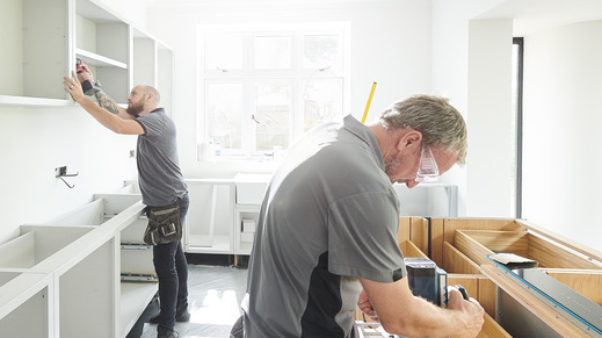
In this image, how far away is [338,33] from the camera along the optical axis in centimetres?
498

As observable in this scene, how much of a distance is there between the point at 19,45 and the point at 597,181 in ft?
14.8

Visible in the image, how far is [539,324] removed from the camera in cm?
177

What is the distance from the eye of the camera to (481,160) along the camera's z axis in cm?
389

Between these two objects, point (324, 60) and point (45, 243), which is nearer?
point (45, 243)

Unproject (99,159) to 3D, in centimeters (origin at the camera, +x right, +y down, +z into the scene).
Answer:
(-159, -7, 330)

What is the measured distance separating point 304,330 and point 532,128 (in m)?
4.24

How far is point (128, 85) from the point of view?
9.54 ft

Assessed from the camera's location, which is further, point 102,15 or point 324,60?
point 324,60

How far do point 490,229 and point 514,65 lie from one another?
109 inches

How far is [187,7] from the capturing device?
4.63m

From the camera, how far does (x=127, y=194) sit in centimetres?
318

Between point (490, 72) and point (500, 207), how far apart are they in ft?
3.68

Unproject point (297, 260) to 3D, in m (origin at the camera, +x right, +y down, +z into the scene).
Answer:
(-0.01, 0.22, 1.06)

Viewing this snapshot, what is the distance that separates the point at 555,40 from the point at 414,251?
3018 millimetres

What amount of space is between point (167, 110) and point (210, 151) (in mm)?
661

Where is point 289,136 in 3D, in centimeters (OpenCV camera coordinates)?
(-15, -37, 500)

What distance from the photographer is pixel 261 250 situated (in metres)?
1.15

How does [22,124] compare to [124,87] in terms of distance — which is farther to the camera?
[124,87]

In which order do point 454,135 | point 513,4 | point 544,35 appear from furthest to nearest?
point 544,35 → point 513,4 → point 454,135

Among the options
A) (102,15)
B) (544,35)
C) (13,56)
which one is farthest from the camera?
(544,35)

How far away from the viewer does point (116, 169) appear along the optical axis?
12.0ft

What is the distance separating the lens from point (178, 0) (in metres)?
4.57
